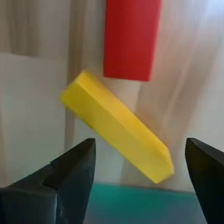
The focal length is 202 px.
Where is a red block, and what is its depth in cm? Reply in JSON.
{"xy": [132, 38], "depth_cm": 9.5}
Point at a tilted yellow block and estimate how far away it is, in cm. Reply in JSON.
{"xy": [117, 126], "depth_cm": 10.5}
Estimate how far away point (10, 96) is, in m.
0.128
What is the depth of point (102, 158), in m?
0.147
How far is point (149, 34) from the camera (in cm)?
9.4
